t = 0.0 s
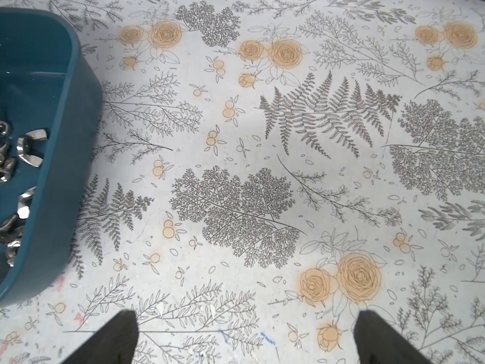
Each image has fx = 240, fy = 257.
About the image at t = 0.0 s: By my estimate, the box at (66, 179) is 205 millimetres from the camera.
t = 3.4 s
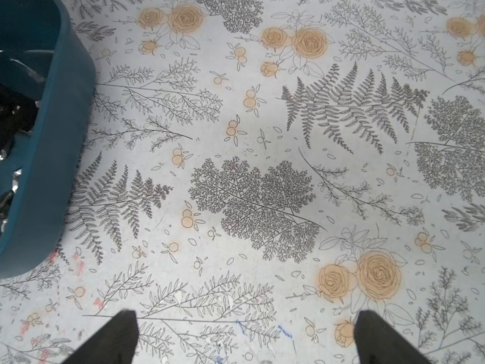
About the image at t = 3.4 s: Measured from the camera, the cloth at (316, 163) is 242 millimetres away.
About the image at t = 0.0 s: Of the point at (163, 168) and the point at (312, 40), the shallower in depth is the point at (163, 168).
